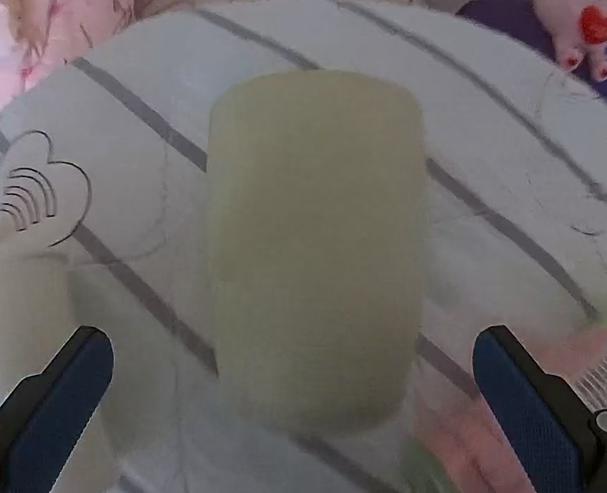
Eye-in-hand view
* **shallower of the striped white quilt at <512, 134> and the pale olive-green cup at <317, 247>:** The pale olive-green cup
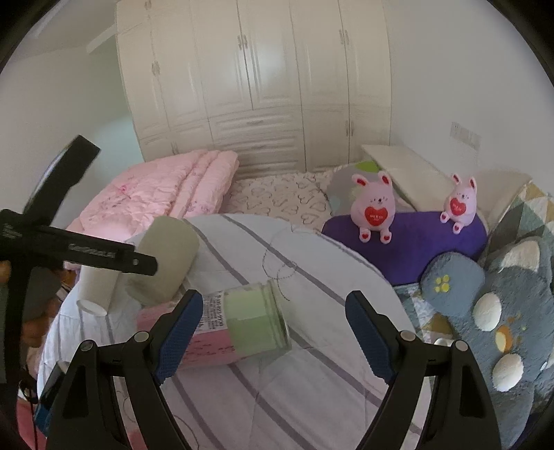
* **shallower of the pink box at <208, 332> and the purple cushion at <415, 239>:** The pink box
